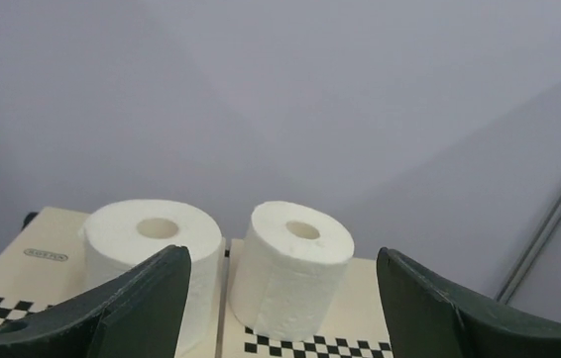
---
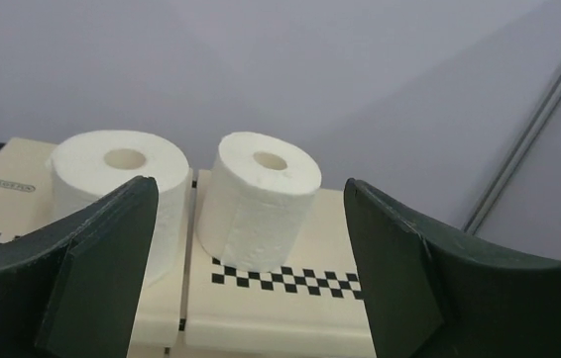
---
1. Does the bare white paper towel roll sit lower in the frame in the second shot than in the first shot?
no
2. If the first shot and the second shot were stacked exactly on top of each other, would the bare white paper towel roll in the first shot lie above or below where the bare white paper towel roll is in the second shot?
below
